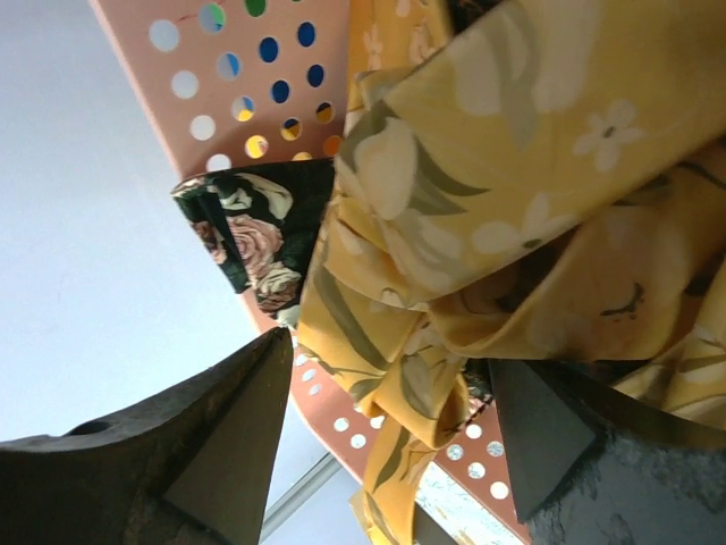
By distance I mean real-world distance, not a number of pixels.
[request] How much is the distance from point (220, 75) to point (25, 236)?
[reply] 0.128 meters.
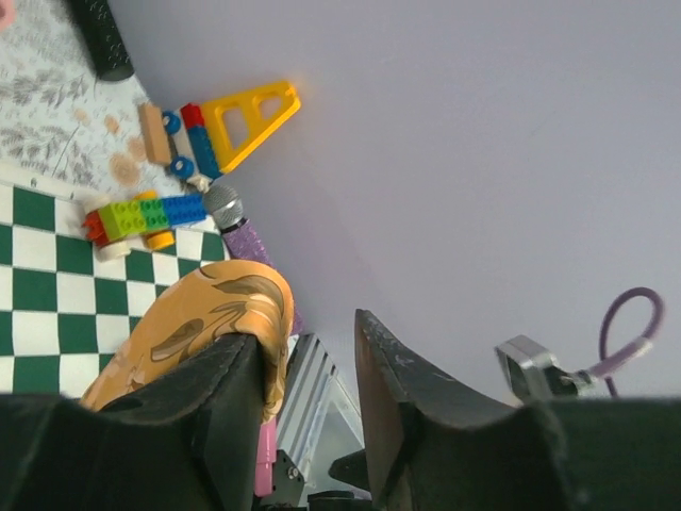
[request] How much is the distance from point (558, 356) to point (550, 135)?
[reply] 0.329 meters.
